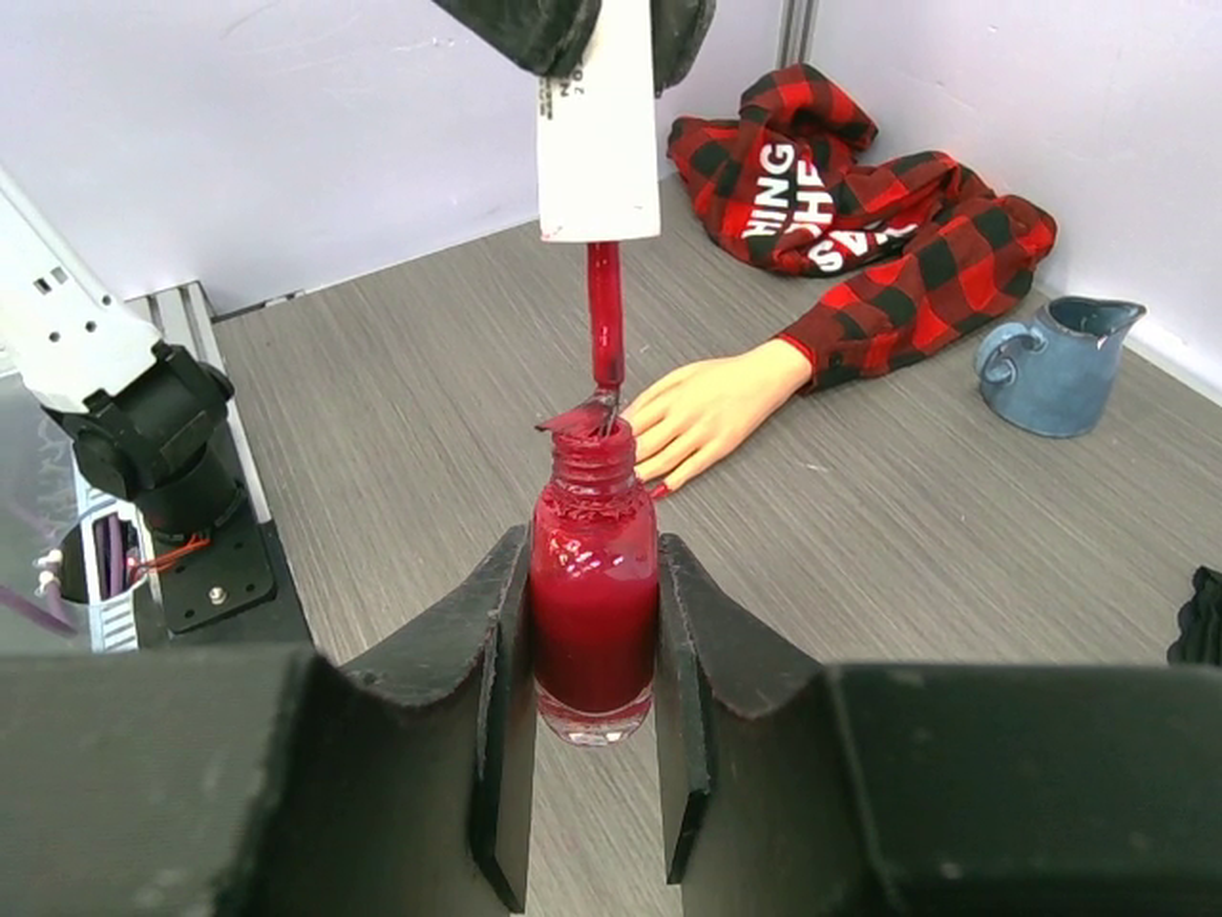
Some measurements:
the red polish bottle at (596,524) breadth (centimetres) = 2.0
